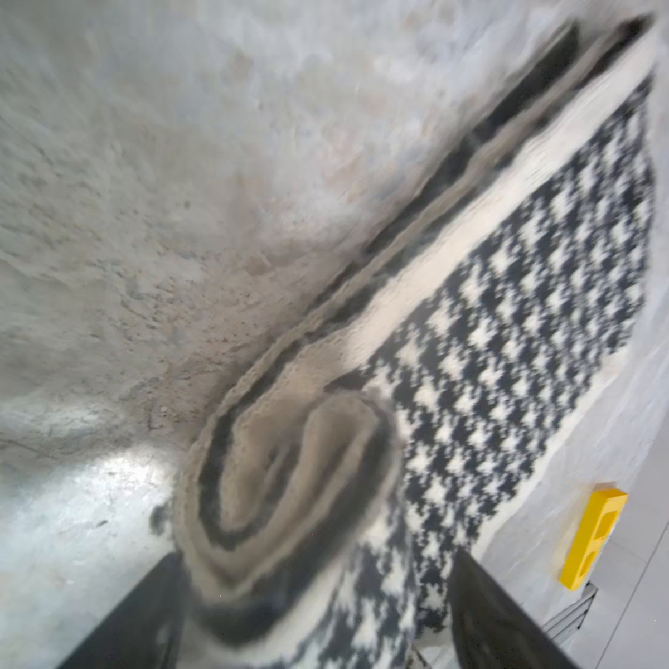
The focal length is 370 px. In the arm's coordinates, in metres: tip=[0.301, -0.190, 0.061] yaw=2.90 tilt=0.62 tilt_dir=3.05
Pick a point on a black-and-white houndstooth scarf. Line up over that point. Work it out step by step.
Black-and-white houndstooth scarf: pixel (425, 470)
Where the gripper would land: (240, 452)
Error right in the image ~ 0.080 m
Error up in the image ~ -0.034 m
Image right, in the arm's axes = (cos(yaw), sin(yaw)) = (cos(2.90), sin(2.90)) = (-0.971, 0.239)
Image up, in the arm's axes = (-sin(yaw), cos(yaw)) = (-0.239, -0.971)
Move = error right * image right + error up * image up = 0.080 * (-0.971, 0.239) + (-0.034) * (-0.239, -0.971) = (-0.070, 0.052) m
Target = tip + move = (0.301, -0.190) + (-0.070, 0.052) = (0.231, -0.138) m
Length of the move = sqrt((-0.070)**2 + 0.052**2) = 0.087 m
Lined up to begin with (within 0.02 m)? 0.087 >= 0.02, so no
